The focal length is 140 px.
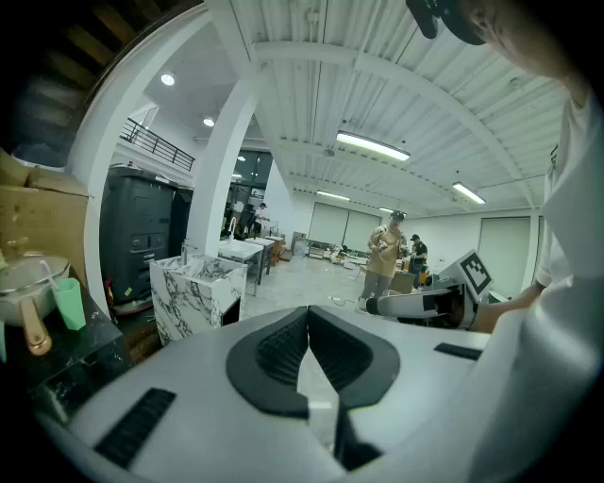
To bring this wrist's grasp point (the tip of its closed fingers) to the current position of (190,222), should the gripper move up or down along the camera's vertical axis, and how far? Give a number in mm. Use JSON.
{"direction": "up", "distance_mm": 212}

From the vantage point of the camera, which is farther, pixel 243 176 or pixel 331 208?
pixel 243 176

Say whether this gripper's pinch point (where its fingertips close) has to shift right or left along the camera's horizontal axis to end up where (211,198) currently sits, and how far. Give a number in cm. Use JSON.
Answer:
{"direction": "left", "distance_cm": 80.8}

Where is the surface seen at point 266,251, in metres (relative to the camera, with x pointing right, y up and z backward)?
(-0.740, -0.234, -2.723)

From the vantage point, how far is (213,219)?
45.43 inches

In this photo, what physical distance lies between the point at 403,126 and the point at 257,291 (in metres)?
3.487

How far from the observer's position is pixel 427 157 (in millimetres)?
1936

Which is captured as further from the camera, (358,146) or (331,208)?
(331,208)

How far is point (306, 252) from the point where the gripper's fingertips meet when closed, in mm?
5149

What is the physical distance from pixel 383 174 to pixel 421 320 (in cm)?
361.0

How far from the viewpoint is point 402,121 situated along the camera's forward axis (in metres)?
1.431

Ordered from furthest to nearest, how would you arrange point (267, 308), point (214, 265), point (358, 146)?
point (358, 146)
point (267, 308)
point (214, 265)

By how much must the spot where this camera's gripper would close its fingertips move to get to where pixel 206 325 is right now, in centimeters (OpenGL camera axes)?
(-51.3, -39.3, -47.2)

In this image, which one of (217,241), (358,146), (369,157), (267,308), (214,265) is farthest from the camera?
(369,157)

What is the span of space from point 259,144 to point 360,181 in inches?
191.08

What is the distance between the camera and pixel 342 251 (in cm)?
518.8

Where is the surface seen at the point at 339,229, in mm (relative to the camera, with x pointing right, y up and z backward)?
(1278, 360, -5143)

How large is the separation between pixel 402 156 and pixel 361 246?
12.372 feet

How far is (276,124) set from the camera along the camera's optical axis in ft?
6.836

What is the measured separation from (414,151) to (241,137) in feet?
9.151

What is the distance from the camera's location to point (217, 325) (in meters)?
0.635

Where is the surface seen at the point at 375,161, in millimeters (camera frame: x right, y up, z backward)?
(1538, 1698, -2700)

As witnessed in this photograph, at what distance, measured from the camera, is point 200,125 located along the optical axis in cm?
431.1

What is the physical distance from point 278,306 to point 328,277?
7.076ft

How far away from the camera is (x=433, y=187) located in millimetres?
2758

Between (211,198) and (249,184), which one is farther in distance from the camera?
(249,184)

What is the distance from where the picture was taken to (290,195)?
5.108m
